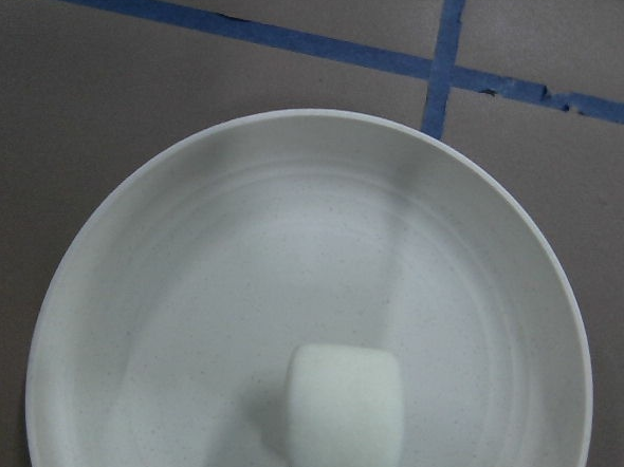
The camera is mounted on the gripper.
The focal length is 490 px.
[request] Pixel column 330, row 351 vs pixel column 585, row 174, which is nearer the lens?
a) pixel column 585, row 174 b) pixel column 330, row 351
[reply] b)
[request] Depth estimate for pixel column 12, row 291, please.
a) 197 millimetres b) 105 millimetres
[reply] a)
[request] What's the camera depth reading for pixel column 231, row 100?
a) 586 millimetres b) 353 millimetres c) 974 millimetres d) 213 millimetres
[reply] d)
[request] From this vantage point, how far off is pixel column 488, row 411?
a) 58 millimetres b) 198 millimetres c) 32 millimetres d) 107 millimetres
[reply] b)
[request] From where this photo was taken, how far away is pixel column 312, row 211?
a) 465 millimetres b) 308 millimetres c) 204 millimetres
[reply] c)
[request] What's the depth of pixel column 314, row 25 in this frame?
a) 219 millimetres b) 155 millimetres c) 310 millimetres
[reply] a)
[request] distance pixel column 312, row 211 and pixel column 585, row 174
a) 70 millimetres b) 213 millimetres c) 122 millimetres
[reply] c)
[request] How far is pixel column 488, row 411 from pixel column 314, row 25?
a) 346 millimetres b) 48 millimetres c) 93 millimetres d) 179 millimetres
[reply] d)
